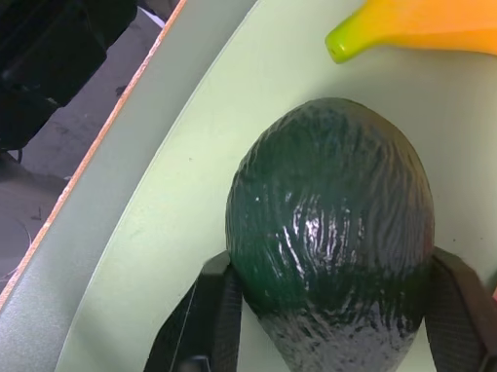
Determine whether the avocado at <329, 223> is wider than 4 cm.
yes
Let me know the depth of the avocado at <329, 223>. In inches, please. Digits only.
4.0
